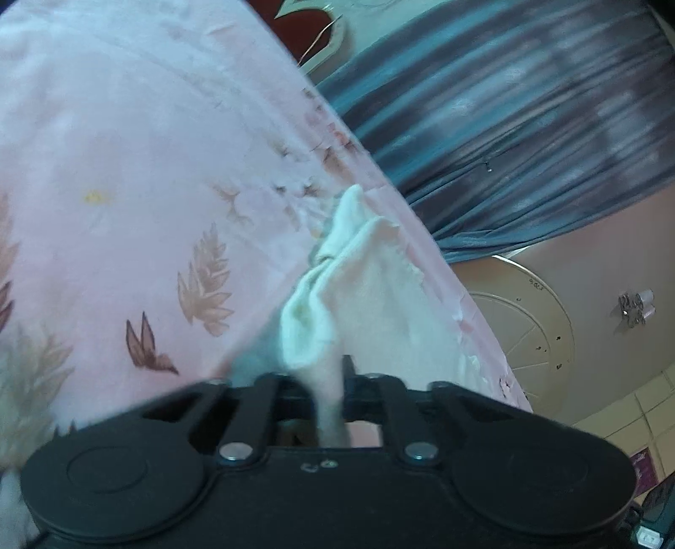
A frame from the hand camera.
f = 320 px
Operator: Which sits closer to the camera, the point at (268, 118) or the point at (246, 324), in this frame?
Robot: the point at (246, 324)
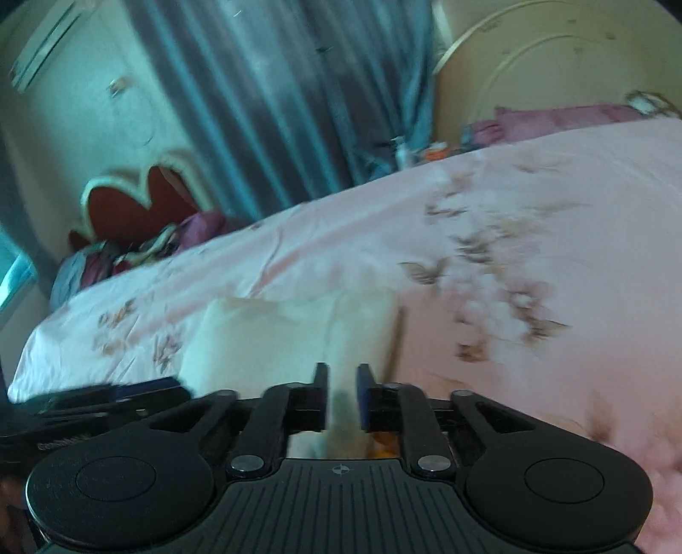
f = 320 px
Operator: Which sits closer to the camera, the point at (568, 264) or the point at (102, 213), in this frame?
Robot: the point at (568, 264)
